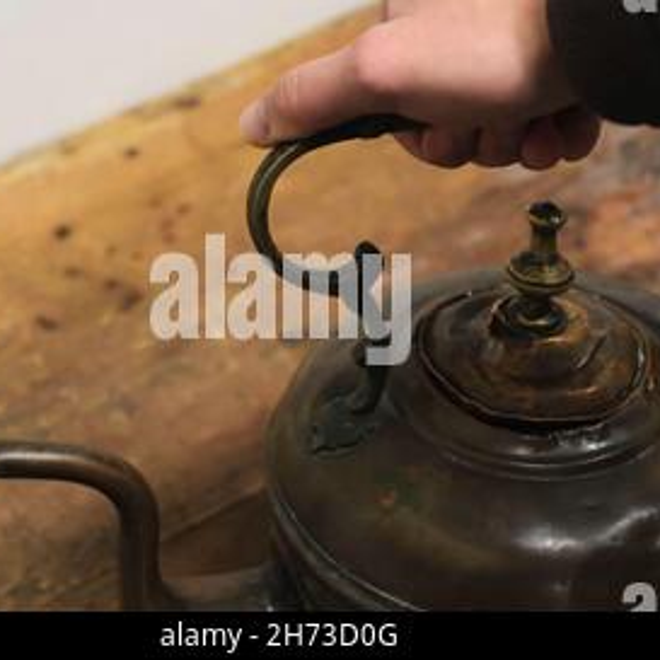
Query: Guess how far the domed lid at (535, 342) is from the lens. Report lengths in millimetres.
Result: That's 857 mm.
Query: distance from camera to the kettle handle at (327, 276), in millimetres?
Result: I'd say 848 mm.
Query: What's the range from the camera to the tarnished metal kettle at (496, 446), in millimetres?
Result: The depth is 844 mm.
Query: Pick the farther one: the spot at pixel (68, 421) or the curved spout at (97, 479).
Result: Probably the spot at pixel (68, 421).
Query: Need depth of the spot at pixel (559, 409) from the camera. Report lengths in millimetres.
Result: Around 843 mm.
